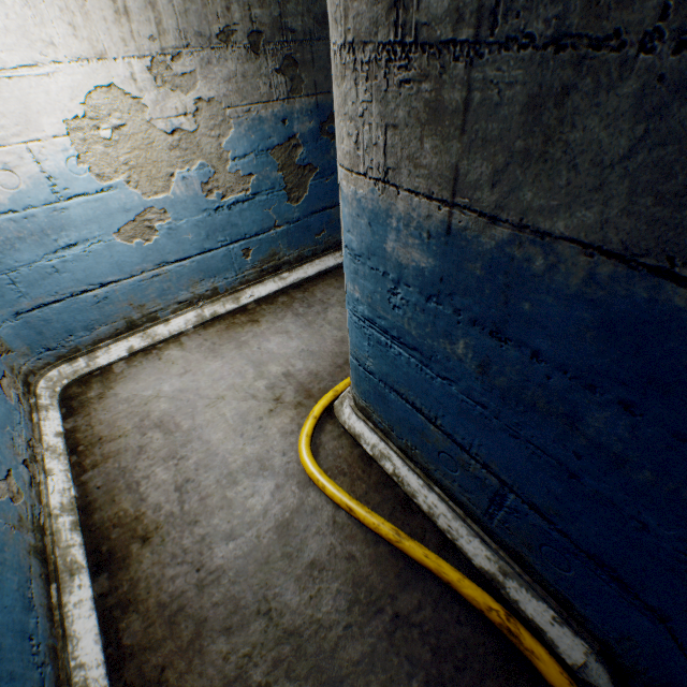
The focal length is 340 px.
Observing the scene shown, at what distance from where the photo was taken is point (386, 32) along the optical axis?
89 centimetres

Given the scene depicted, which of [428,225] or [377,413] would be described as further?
[377,413]

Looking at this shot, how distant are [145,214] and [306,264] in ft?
5.20

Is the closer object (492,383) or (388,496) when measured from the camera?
(492,383)

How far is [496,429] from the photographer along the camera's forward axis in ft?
4.08

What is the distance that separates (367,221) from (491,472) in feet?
3.63

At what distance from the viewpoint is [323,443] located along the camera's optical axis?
7.33ft

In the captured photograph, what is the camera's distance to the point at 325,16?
264 centimetres

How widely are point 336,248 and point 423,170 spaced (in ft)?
9.73

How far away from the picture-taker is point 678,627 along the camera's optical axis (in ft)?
3.28

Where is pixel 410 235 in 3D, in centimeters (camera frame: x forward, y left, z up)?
(115, -22, 36)

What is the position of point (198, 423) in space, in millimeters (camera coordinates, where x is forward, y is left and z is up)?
(2408, 1020, -561)

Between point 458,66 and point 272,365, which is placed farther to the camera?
point 272,365

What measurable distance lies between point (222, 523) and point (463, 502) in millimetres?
1291

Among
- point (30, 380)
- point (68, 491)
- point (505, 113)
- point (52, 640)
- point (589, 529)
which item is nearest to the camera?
point (505, 113)

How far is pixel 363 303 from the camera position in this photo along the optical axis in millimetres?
1580

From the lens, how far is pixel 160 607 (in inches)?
64.3

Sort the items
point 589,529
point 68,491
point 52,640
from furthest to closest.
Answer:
point 68,491 > point 52,640 > point 589,529

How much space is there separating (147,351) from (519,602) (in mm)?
3094

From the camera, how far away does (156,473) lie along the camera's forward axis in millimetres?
2141

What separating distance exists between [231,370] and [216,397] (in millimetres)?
277

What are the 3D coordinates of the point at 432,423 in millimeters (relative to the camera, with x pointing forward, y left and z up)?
(1573, -406, -366)

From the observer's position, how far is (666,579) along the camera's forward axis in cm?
96
